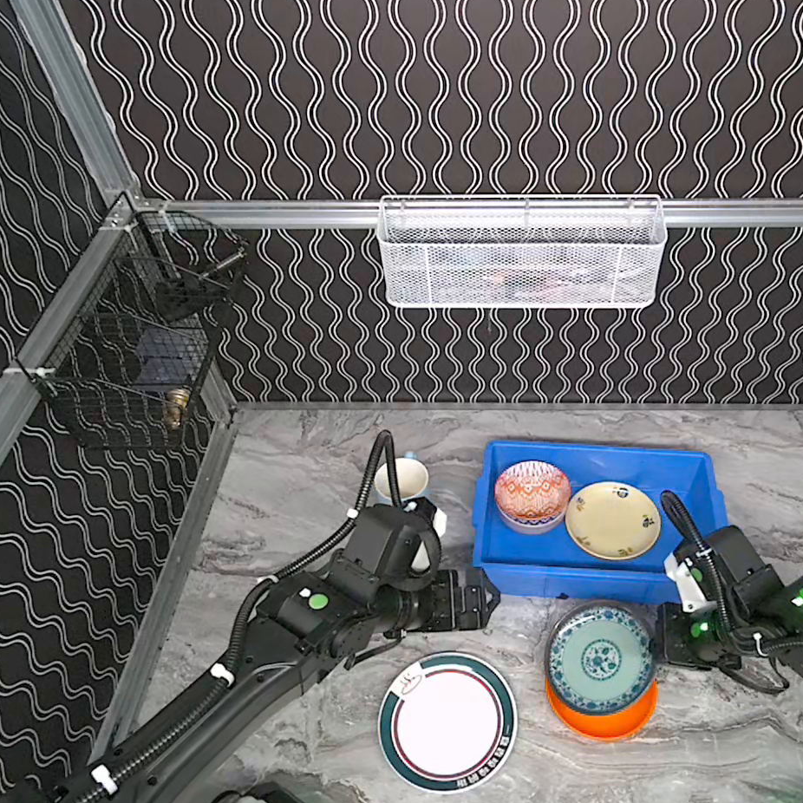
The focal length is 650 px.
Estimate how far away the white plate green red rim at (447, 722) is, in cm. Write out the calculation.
Real size ≈ 18.0 cm
Opposite edges: (416, 659), (478, 784)
Size in the image = √((478 − 416)² + (784 − 659)²) = 140 px
Depth = focal length × real size ÷ size in the image = 650 × 18.0 ÷ 140 = 83.6 cm
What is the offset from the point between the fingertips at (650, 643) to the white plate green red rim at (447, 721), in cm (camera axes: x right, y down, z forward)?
-25.7, 11.3, 4.0
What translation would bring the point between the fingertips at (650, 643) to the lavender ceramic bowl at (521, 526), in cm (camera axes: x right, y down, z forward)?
-15.6, -13.2, 16.8
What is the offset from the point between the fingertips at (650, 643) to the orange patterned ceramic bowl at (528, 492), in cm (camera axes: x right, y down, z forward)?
-14.2, -18.3, 23.5
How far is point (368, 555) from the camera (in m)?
0.588
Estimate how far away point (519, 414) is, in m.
1.217
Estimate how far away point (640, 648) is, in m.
0.829
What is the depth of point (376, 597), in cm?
58.6
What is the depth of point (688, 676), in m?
0.904
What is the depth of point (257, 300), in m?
1.094
